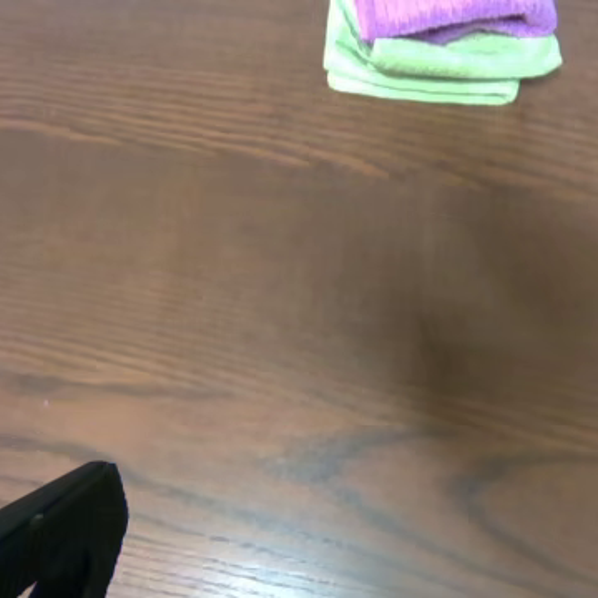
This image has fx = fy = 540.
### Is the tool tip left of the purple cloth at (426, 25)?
yep

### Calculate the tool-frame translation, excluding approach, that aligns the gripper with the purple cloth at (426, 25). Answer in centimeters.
4.1 cm to the right, 7.9 cm up

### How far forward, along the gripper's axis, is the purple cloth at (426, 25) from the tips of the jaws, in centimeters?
approx. 34.8 cm

